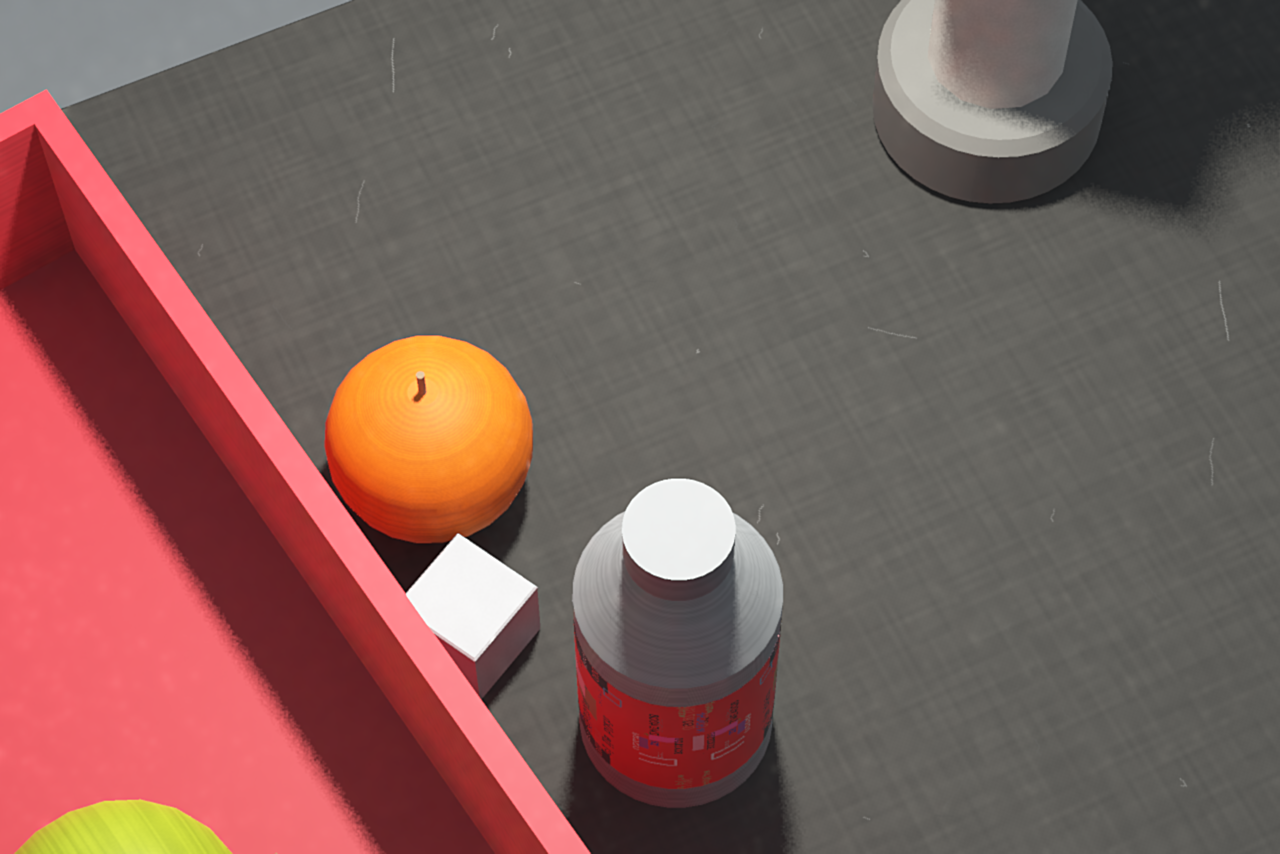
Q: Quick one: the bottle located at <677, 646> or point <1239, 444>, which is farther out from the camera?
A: point <1239, 444>
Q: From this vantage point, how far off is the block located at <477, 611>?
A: approximately 86.9 cm
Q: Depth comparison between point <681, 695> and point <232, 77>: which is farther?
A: point <232, 77>
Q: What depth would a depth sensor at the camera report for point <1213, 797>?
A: approximately 87.1 cm
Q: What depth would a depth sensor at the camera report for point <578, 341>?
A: approximately 94.8 cm
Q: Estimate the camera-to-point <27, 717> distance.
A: approximately 88.2 cm
